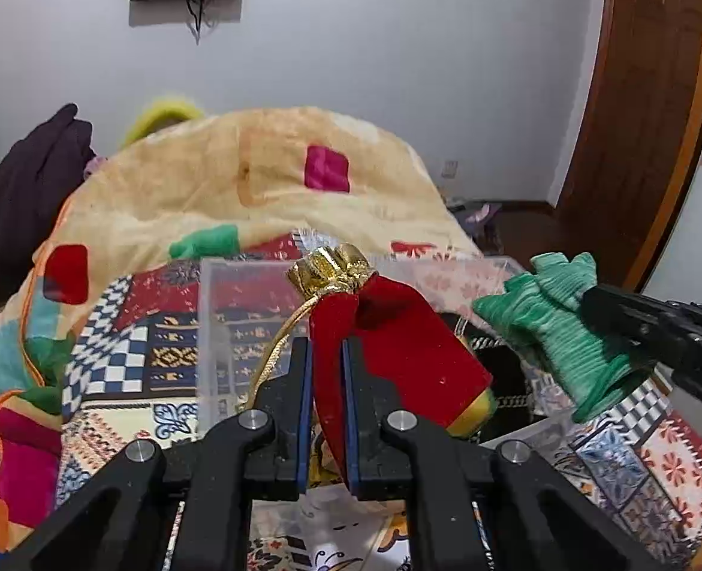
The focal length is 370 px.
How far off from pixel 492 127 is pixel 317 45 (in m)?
0.983

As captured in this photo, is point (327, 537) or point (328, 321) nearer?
point (328, 321)

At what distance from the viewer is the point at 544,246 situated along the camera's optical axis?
1781 millimetres

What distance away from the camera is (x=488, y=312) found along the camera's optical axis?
0.646 feet

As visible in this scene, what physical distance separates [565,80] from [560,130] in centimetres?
31.5

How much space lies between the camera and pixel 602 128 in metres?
1.591

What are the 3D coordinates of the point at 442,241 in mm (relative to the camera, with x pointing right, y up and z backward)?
(153, 72, -602)

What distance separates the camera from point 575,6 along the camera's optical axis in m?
1.310

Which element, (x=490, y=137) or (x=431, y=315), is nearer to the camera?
(x=431, y=315)

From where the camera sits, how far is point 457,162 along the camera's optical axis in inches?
68.10

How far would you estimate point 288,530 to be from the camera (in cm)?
16.5

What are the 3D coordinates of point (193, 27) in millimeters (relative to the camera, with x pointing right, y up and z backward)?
(-547, 900, -979)

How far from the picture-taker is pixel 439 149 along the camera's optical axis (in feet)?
5.396

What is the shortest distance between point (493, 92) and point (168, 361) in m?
1.826

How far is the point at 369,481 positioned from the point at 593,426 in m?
0.286

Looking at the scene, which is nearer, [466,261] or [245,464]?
[245,464]

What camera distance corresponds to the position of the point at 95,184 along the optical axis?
516 mm

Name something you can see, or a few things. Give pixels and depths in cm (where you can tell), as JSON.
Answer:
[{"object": "green cloth", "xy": [562, 330], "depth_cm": 15.7}, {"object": "dark garment", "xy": [24, 203], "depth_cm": 44.3}, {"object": "patchwork quilt", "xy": [130, 348], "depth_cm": 24.5}, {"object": "red velvet pouch", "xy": [389, 348], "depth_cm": 13.9}, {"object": "gold cord", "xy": [275, 354]}, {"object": "wooden door", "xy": [640, 107]}]
